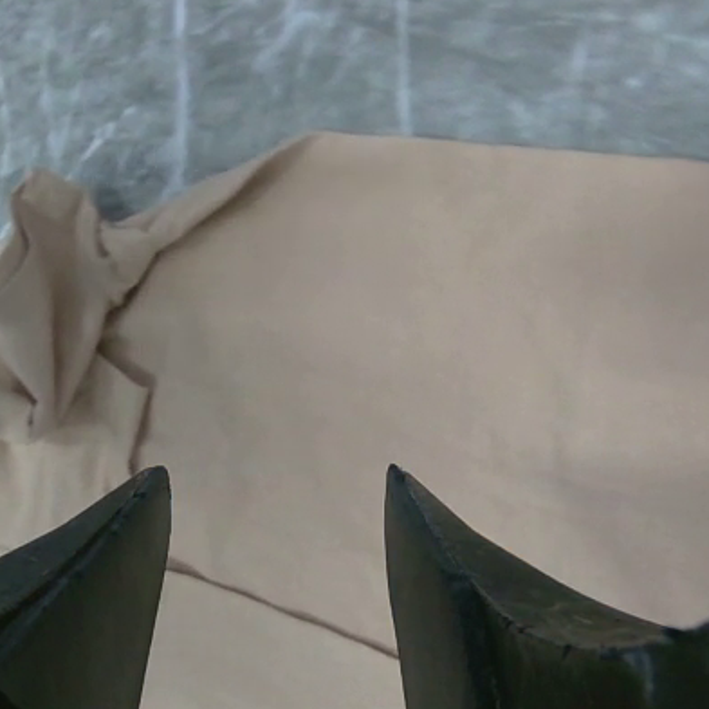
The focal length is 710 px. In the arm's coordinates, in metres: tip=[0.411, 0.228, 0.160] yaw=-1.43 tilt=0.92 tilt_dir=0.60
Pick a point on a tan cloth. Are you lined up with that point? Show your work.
Tan cloth: pixel (603, 349)
Spot straight below the gripper: (481, 420)
Gap right in the image ≈ 0.043 m
Gap up in the image ≈ 0.027 m
Image right, in the arm's axes = (cos(yaw), sin(yaw)) = (cos(-1.43), sin(-1.43)) = (0.140, -0.990)
Image up, in the arm's axes = (-sin(yaw), cos(yaw)) = (0.990, 0.140)
Move = gap right × image right + gap up × image up = 0.043 × (0.140, -0.990) + 0.027 × (0.990, 0.140) = (0.033, -0.039) m
Goal = tip + move = (0.411, 0.228) + (0.033, -0.039) = (0.444, 0.189) m
Distance to move = √(0.033² + (-0.039)²) = 0.051 m
Lined up (within 0.02 m)? 0.051 ≥ 0.02, so no
